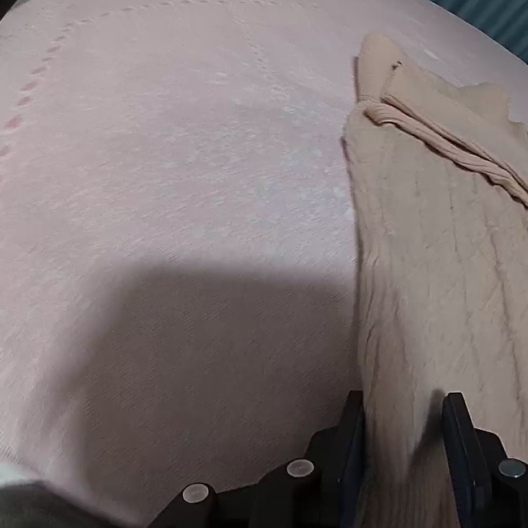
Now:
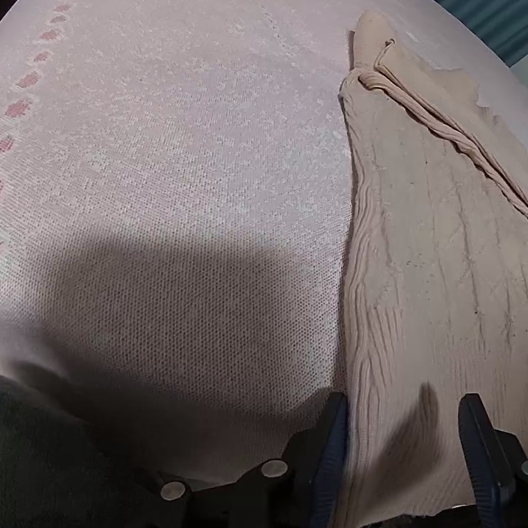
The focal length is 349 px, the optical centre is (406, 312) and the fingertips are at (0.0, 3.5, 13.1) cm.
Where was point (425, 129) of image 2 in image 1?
[450, 163]
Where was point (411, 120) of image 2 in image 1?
[432, 155]
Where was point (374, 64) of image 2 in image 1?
[380, 94]
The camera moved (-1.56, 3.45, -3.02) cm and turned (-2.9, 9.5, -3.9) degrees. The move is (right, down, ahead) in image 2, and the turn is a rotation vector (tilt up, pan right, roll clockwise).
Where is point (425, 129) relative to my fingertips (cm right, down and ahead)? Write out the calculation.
Same point in image 1: (450, 163)
Lens distortion: large, but it has little effect on this depth
Corrected for the turn = (450, 163) rotated by (2.9, -9.5, 3.9) degrees = (403, 145)
Disparity in x = 403 - 425 = -22 px
Pixels from centre = 403 - 406 = -3 px
Depth = (focal length · move right - pixels from centre · move ahead) / disparity = (349 · (-1.56) - (-3) · (-3.02)) / (-22) = (-544.44 - 9.06) / (-22) = -553.5 / (-22) = 25.2 cm
Right of the camera ≈ 1.6 cm
Down from the camera ≈ -14.7 cm
From the fingertips = (right, down, depth) - fingertips = (1.6, -14.7, 25.2) - (0.0, 3.5, 13.1) = (1.6, -18.2, 12.1) cm
Between the fingers? no
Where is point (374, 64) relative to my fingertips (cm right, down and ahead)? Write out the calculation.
Same point in image 1: (380, 94)
Lens distortion: too large to triangulate
Estimated depth ≈ 23.8 cm
Right of the camera ≈ -2.7 cm
Down from the camera ≈ -20.9 cm
From the fingertips = (right, down, depth) - fingertips = (-2.7, -20.9, 23.8) - (0.0, 3.5, 13.1) = (-2.7, -24.4, 10.7) cm
Between the fingers? no
